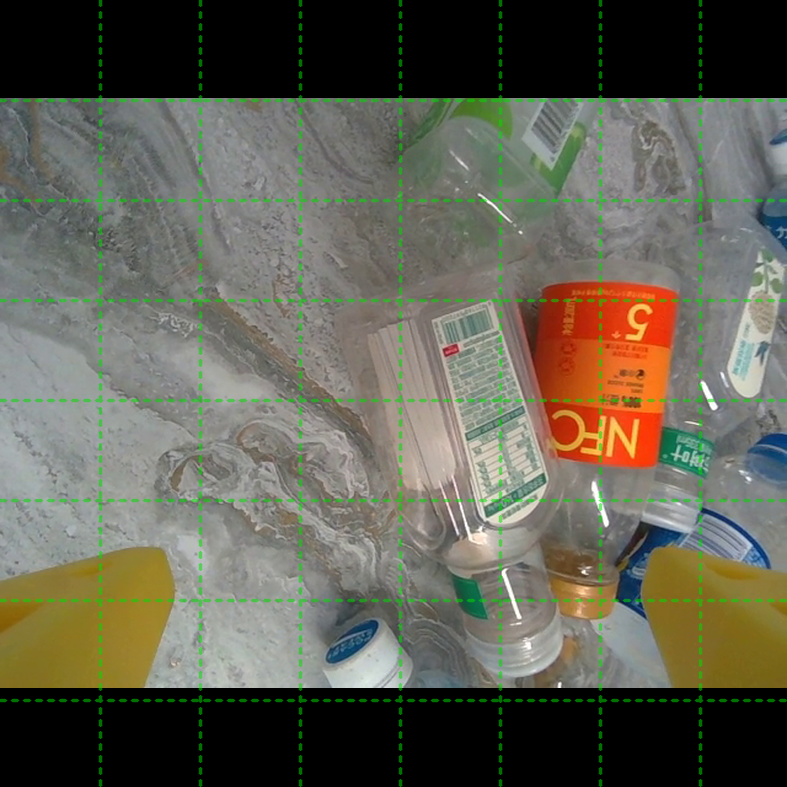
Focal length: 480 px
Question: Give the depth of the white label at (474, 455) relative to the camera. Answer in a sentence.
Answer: That's 0.162 m.

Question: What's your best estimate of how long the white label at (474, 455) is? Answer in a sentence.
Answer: That's around 0.076 m.

